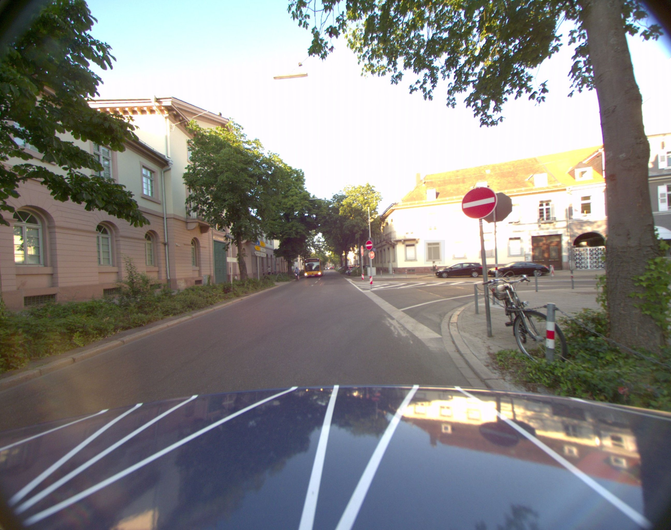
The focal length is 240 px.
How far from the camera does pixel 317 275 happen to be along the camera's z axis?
35943 millimetres

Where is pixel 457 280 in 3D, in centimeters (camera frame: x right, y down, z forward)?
(1060, 109, 2066)

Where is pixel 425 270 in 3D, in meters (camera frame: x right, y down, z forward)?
(10.72, 0.32, 28.43)

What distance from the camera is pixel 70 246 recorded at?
35.2ft

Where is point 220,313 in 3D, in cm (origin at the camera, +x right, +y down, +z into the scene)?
(-474, 188, 959)

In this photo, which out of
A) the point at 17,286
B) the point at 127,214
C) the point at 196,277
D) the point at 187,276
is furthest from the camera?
the point at 196,277

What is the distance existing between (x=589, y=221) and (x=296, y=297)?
29.4 m

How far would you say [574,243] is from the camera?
23.5 meters

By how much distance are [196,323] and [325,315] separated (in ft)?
14.5

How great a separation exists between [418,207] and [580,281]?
16586mm

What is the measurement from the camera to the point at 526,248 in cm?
2489

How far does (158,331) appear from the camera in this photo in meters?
6.76

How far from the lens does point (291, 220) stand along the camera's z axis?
34.1 meters

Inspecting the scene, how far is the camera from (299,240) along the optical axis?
34024 millimetres

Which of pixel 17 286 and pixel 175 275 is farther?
pixel 175 275

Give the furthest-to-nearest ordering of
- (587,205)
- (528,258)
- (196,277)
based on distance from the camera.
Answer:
(587,205) > (528,258) > (196,277)

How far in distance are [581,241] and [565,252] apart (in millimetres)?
5120

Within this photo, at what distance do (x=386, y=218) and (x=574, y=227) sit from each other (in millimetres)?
19925

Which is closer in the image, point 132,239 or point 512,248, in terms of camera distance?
point 132,239

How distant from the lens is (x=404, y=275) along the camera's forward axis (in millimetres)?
27809

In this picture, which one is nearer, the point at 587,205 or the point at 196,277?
the point at 196,277

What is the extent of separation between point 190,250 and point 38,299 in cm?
978

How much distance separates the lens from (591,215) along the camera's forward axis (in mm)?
23138
